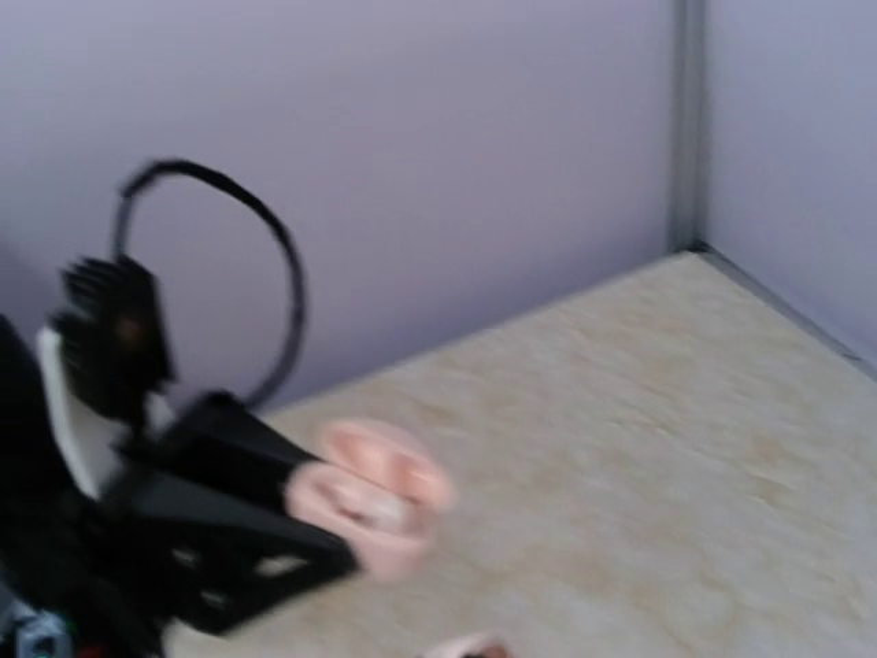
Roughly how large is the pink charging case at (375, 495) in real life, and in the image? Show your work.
Actual span ≈ 4.5 cm
Edges: (325, 462), (435, 535)
Apparent span = √((435 - 325)² + (535 - 462)²) = 132 px
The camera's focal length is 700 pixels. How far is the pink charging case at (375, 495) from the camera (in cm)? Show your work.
Distance = focal length × actual span / apparent span = 700 × 4.5 / 132 = 23.9 cm
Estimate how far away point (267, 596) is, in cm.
23.8
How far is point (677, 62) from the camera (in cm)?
76.4
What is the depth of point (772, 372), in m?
0.670
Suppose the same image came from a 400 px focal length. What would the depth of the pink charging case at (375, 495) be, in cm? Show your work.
Distance = focal length × actual span / apparent span = 400 × 4.5 / 132 = 13.6 cm
